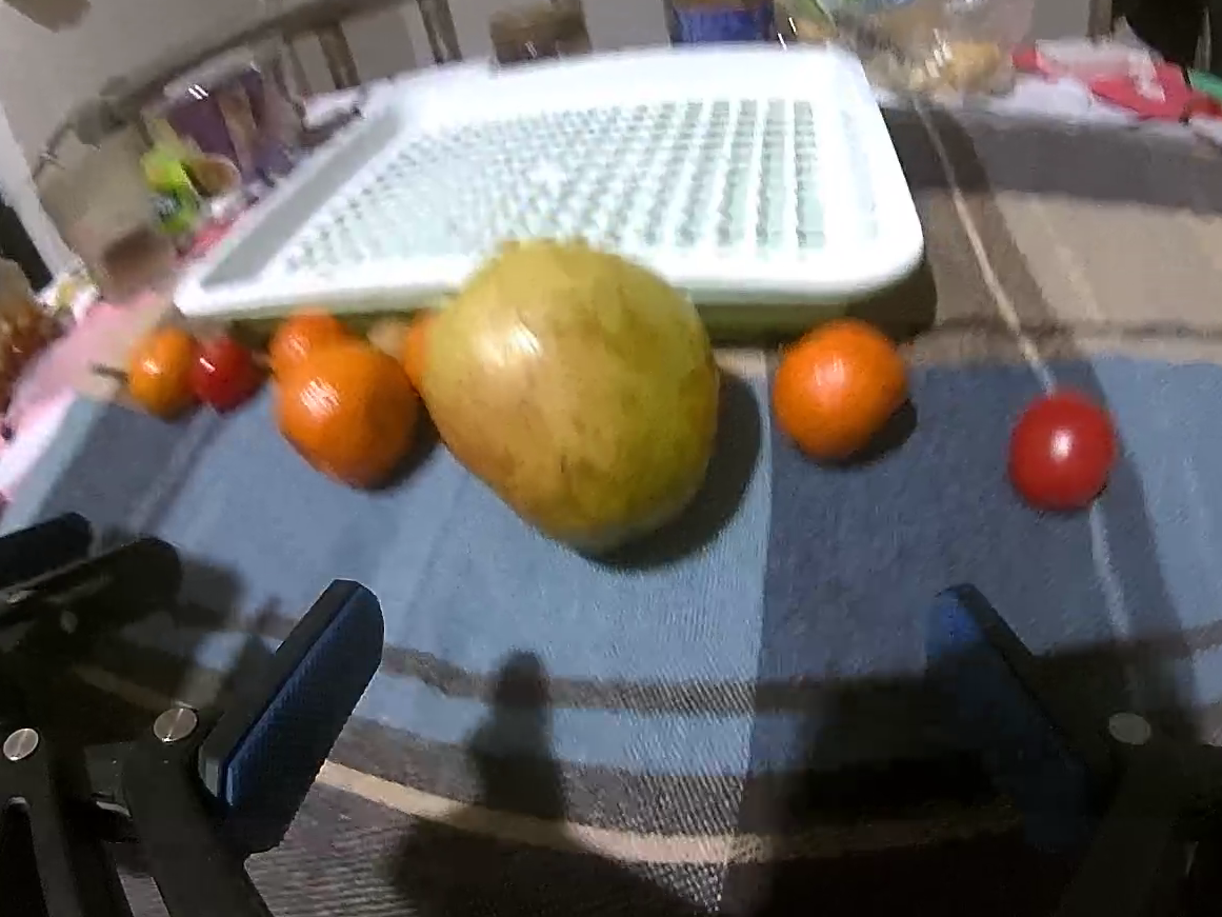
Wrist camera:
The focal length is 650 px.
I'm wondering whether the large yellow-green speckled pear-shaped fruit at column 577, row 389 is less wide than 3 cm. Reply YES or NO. NO.
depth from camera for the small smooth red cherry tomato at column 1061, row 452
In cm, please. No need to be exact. Its depth is about 14 cm.
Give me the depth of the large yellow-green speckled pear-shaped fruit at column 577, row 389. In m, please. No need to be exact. 0.13 m.
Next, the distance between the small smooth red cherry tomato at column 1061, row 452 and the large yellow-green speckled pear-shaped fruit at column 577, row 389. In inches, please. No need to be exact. That's roughly 5 in.
